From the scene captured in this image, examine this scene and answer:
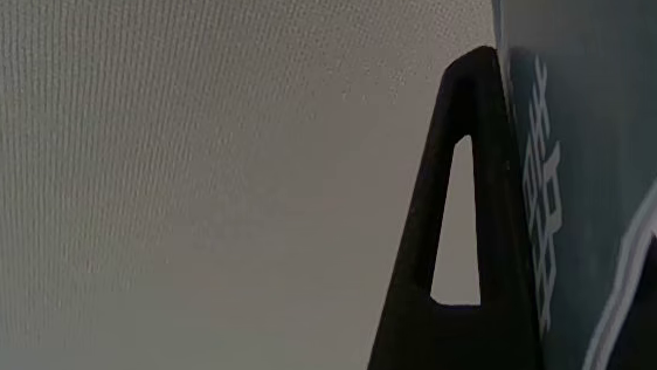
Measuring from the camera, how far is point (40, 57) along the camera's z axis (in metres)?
0.171

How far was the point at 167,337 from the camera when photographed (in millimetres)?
291

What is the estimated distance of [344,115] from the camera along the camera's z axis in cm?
21.2

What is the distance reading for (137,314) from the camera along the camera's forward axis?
0.888 feet

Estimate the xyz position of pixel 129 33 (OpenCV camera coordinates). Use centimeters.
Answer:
(-4.3, -3.3, 17.1)

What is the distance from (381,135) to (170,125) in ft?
0.197

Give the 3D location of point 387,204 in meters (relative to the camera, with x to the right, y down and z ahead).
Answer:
(0.020, 0.006, 0.256)

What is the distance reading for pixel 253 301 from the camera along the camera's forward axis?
28.5 cm

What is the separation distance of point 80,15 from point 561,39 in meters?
0.114

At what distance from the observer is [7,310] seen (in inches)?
9.80

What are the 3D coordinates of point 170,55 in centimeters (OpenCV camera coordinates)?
(-3.6, -3.0, 17.9)

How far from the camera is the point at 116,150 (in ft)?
0.660

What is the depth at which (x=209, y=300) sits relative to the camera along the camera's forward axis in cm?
27.7

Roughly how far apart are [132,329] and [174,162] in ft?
0.299

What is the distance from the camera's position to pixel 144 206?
8.79 inches
